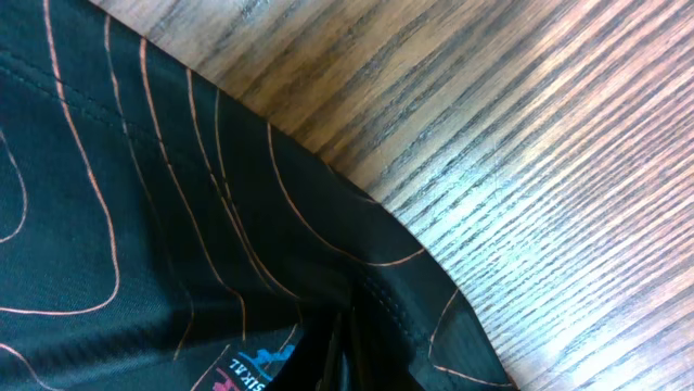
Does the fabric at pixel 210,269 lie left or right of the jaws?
left

